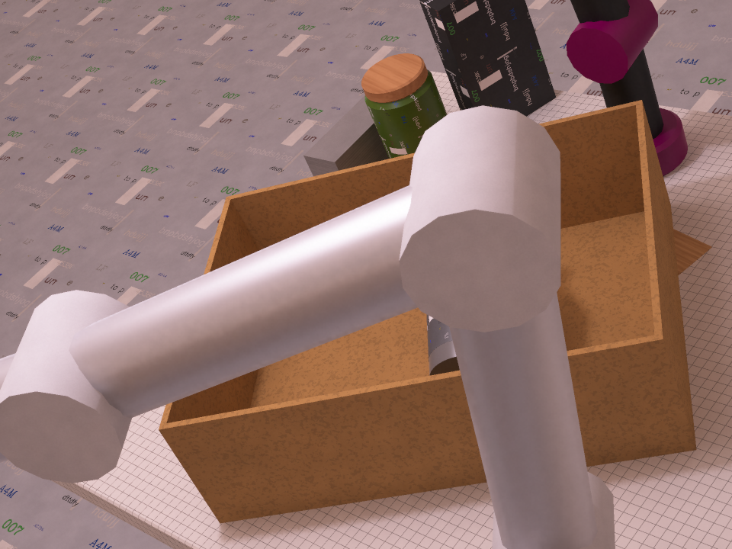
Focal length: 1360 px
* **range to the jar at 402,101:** 1.35 m.
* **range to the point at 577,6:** 1.20 m.
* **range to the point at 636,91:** 1.24 m.
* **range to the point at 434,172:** 0.68 m.
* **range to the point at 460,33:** 1.36 m.
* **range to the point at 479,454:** 1.06 m.
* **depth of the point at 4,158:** 3.29 m.
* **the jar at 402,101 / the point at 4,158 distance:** 2.14 m.
